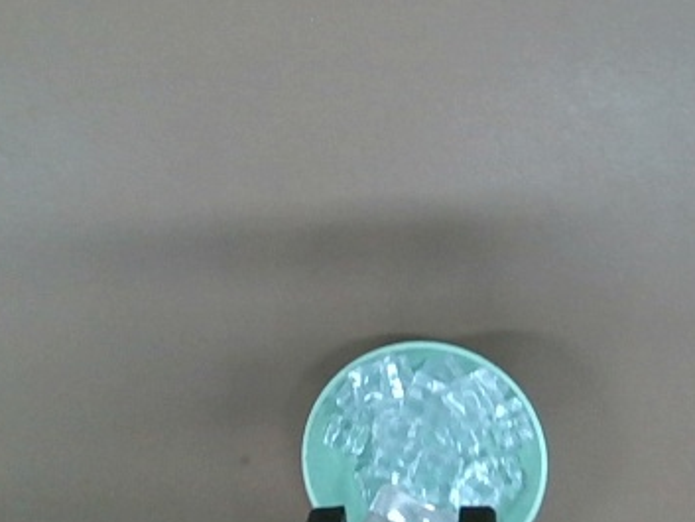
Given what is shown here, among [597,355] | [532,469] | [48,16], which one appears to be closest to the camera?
[532,469]

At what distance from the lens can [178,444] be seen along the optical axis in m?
0.500

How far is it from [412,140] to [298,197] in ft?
0.251

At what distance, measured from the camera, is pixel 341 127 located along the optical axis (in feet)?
1.489

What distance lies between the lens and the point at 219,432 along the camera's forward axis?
0.493 m

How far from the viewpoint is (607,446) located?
44.0 cm

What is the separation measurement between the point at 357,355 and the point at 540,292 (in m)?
0.117

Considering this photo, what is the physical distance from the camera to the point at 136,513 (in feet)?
1.679

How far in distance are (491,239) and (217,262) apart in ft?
0.549

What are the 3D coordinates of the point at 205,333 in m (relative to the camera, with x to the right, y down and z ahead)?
(-0.086, 0.045, 0.487)

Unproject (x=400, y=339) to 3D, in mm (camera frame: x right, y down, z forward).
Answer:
(33, 48, 461)

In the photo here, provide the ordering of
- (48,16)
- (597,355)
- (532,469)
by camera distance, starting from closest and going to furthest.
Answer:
1. (532,469)
2. (597,355)
3. (48,16)

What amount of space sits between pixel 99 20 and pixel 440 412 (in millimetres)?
307

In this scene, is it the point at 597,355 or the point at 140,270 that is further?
the point at 140,270

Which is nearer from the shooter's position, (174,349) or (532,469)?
(532,469)

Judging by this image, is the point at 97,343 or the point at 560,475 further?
the point at 97,343

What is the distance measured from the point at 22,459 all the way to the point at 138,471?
7.9 centimetres

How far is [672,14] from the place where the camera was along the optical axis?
406mm

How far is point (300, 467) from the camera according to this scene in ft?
1.588

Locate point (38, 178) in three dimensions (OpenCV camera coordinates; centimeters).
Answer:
(-18.8, -5.1, 49.9)

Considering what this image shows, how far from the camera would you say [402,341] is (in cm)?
46.0

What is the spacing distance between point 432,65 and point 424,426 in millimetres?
205

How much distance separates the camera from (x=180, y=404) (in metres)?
0.496
